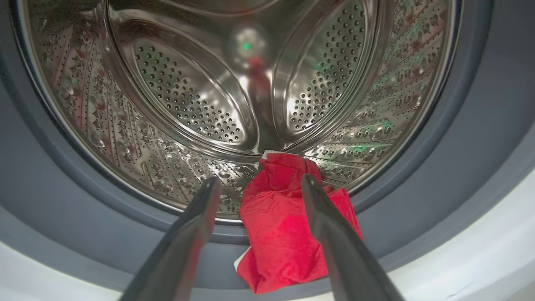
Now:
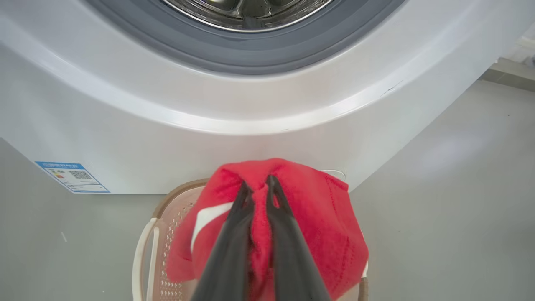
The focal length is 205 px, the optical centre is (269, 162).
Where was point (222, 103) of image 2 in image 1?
out of view
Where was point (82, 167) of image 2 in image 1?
out of view
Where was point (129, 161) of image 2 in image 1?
out of view
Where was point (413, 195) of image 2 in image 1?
out of view
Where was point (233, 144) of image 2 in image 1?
out of view
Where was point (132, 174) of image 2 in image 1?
out of view
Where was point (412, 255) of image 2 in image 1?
out of view
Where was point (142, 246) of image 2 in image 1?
out of view
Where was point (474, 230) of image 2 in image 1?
out of view
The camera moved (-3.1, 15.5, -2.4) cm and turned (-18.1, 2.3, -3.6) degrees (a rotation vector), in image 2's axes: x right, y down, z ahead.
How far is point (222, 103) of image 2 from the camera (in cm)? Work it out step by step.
Match in image 1: out of view, so can't triangulate
Estimated depth ≈ 26.6 cm
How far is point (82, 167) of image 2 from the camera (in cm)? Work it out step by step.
Match in image 1: out of view, so can't triangulate
Estimated depth ≈ 31.8 cm
